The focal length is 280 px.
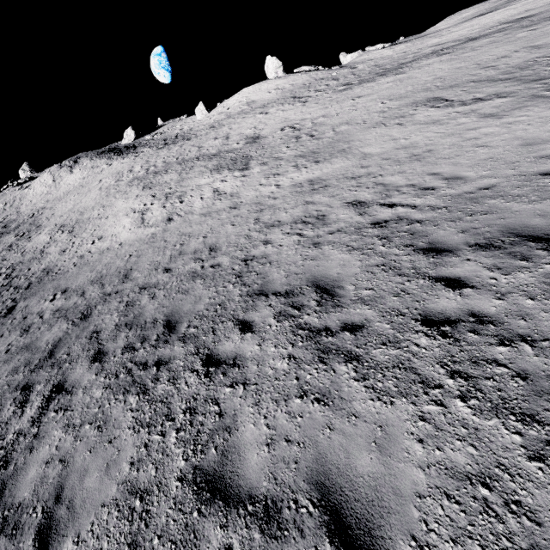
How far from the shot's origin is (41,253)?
19.5m

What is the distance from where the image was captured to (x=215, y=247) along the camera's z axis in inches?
419

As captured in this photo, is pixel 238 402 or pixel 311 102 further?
pixel 311 102

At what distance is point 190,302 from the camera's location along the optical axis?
785 centimetres

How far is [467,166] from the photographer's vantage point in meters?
8.56

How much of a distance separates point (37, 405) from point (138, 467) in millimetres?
3973

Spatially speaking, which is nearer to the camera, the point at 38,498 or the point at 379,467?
the point at 379,467

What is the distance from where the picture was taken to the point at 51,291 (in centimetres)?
1305

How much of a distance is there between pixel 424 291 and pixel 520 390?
2.10 metres

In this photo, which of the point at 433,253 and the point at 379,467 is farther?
the point at 433,253

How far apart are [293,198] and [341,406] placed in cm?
951

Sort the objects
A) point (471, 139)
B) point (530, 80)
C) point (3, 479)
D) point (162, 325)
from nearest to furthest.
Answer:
point (3, 479) → point (162, 325) → point (471, 139) → point (530, 80)

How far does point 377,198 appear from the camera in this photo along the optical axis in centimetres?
904

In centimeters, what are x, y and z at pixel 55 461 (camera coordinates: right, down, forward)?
(-379, 322, 474)

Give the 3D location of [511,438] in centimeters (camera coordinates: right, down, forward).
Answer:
(249, 172, 289)

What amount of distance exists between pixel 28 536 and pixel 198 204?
48.2ft

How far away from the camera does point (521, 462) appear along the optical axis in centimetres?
271

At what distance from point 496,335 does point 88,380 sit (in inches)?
314

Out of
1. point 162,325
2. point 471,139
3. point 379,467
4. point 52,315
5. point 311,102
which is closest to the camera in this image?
point 379,467

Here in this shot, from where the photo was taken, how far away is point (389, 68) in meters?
26.3

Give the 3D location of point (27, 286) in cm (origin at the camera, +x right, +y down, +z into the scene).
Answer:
(-1343, 63, 1490)

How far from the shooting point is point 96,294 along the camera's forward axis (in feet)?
36.1

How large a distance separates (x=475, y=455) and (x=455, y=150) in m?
10.2
